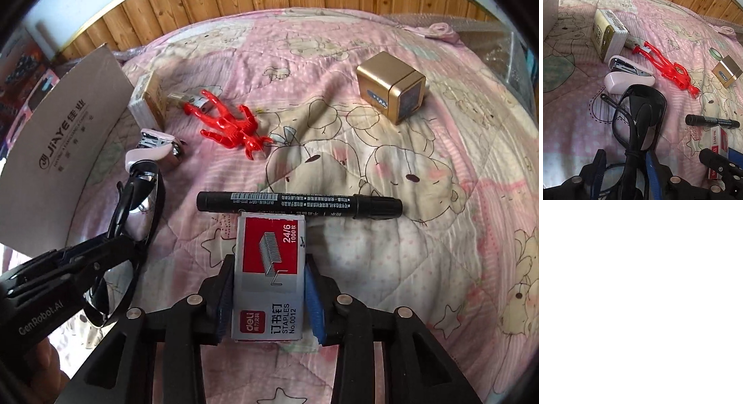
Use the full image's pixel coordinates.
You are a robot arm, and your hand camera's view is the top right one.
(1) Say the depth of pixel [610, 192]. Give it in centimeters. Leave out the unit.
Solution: 8.5
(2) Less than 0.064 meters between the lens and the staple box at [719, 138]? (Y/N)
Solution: N
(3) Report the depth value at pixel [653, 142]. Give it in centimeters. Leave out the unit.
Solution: 14.2
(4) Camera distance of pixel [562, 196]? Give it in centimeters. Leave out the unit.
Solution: 5.0
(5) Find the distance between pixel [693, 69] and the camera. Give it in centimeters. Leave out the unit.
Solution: 25.3
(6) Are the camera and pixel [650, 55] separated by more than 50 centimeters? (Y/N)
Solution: N
